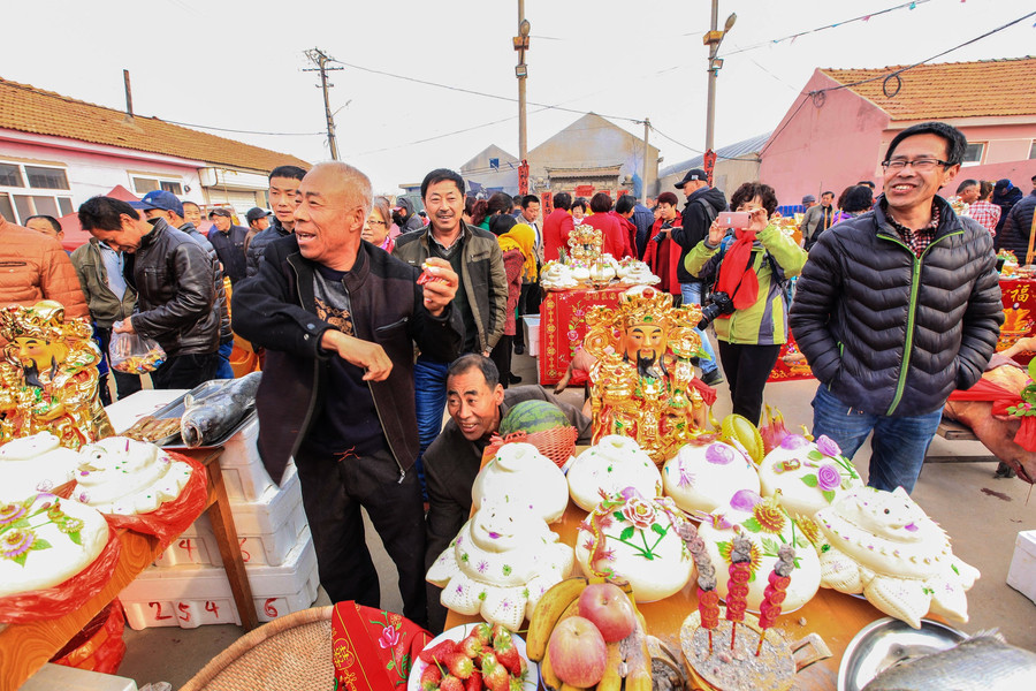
Prompt: Say whether the styrofoam box located at x=215, y=594 is located less than 340 centimetres from the camera that shot this.
Response: Yes.

Prompt: Based on this photo, what's the distance between the gold decorative ornament located at x=646, y=371 and the decorated steamed bun located at x=611, y=471? Measure in cm.
Response: About 36 centimetres.

Prompt: If I'm looking through this camera, how far away is the man wearing glasses located at x=899, y=309? Measure in cm.
Response: About 143 centimetres.

Prompt: For this image, determine the depth of the decorated steamed bun located at x=611, y=471. Measure in cm.
Response: About 121 centimetres.

Prompt: What's the distance from my viewpoint to point x=16, y=563? Measure in cm.
Response: About 98 centimetres.

Prompt: Which has the lower depth value, point x=890, y=544 or point x=942, y=237?
Response: Point x=890, y=544.

Prompt: From the viewpoint of this shot, is the gold decorative ornament located at x=646, y=371 under 90 centimetres away?
Response: No.

